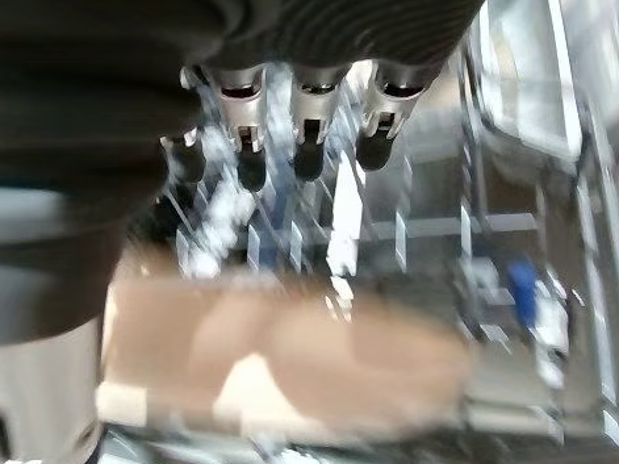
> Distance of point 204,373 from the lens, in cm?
The range from the camera to point 204,373 is 12.6 centimeters.
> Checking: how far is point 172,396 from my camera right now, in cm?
From where the picture was taken, point 172,396 is about 12.4 centimeters away.
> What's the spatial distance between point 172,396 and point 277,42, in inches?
The straight-line distance between point 172,396 and point 277,42 is 4.1 inches.
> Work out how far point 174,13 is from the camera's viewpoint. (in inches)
In camera coordinates, point 174,13 has a depth of 2.0 inches.
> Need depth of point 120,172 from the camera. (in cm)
Seen from the camera, point 120,172 lies at a depth of 5.6 centimeters.
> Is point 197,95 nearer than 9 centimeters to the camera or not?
yes
